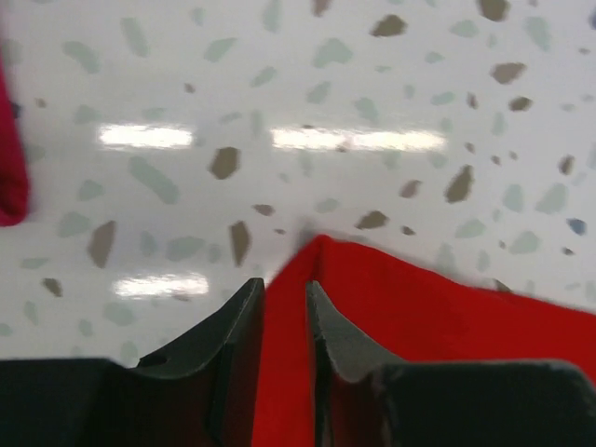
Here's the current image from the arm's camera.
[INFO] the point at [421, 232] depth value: 222 millimetres
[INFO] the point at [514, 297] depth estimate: 239 millimetres
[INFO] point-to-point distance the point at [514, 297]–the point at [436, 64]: 157 millimetres
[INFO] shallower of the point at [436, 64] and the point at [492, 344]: the point at [436, 64]
